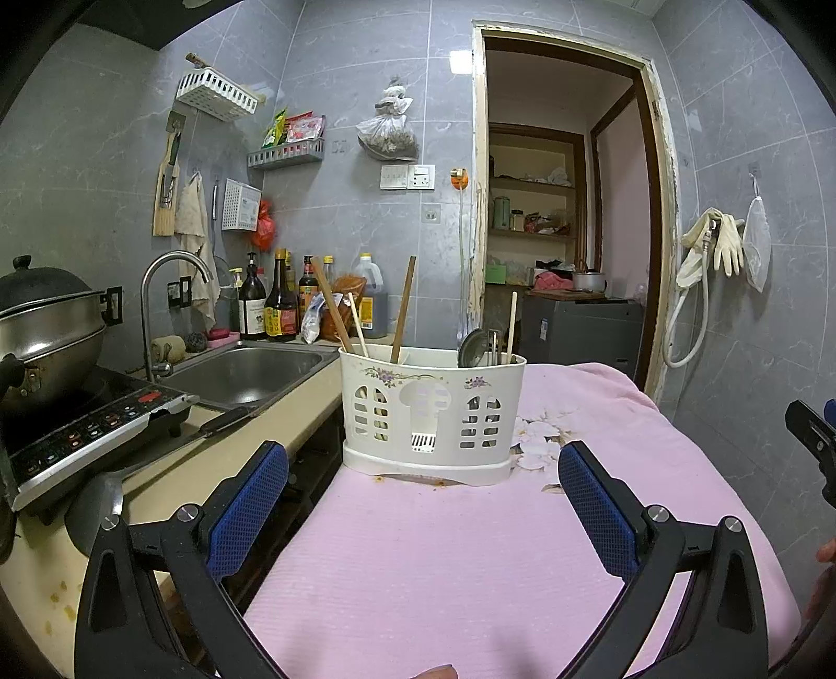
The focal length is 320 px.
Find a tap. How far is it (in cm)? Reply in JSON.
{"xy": [146, 309], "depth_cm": 45.5}
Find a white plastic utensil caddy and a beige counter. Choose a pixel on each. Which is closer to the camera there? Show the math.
White plastic utensil caddy: pixel (432, 416), depth ≈ 29.5 cm
Beige counter: pixel (172, 470), depth ≈ 25.9 cm
Depths: 25.9 < 29.5
Closer: beige counter
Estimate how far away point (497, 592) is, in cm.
17.8
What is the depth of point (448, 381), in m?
0.28
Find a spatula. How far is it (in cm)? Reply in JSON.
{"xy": [209, 426], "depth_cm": 32.5}
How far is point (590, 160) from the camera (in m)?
1.73
